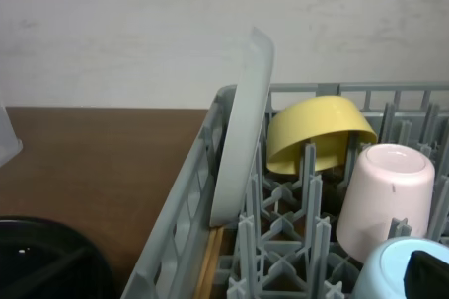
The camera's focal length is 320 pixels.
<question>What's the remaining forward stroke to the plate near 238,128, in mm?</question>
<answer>approx. 131 mm</answer>
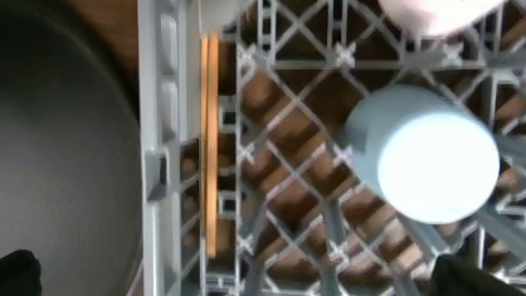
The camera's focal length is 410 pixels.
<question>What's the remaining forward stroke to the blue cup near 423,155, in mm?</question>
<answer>approx. 105 mm</answer>
